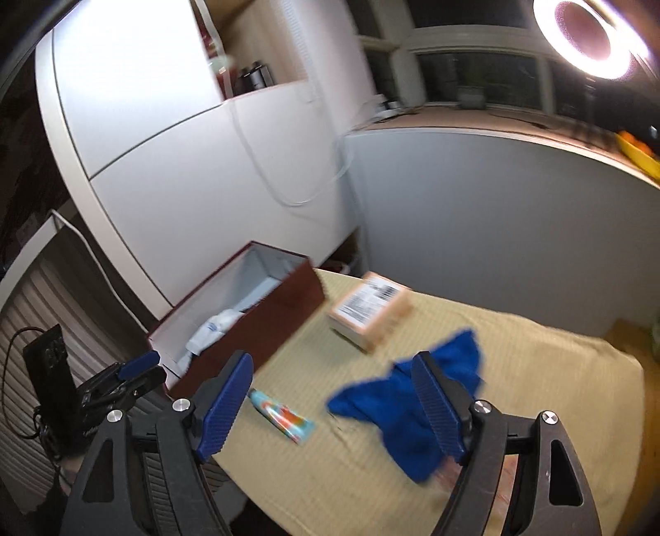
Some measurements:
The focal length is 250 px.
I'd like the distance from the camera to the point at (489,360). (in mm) ~287 millimeters
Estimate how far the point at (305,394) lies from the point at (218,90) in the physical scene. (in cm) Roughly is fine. ~59 centimeters
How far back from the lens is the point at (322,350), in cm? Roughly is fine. ~39 centimeters
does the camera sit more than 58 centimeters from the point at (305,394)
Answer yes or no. no
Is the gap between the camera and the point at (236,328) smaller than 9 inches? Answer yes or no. no
